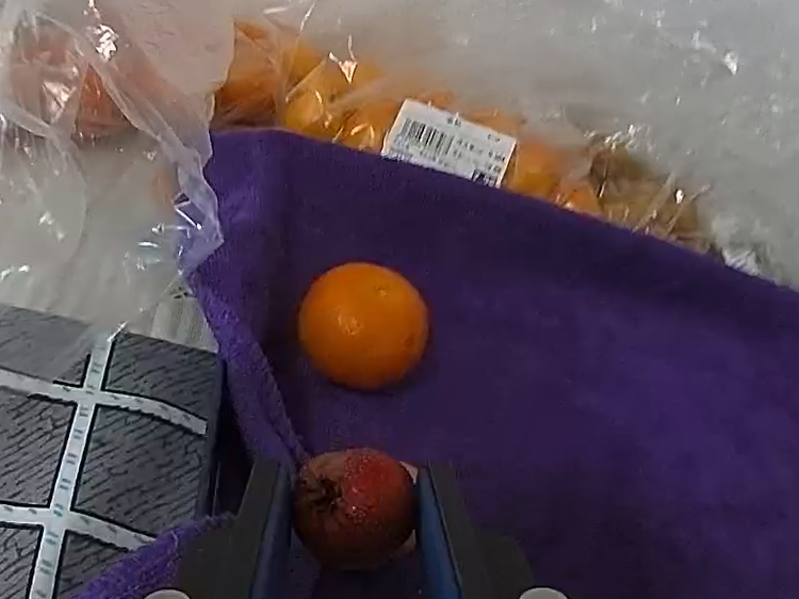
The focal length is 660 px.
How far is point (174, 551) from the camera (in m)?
0.11
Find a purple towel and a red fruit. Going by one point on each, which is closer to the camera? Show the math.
Purple towel: at (613, 390), depth ≈ 23.8 cm
Red fruit: at (352, 496), depth ≈ 11.0 cm
Compare the depths: 11.0 < 23.8
Closer to the camera: red fruit
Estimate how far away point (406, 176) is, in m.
0.25
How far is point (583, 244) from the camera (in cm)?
26.6
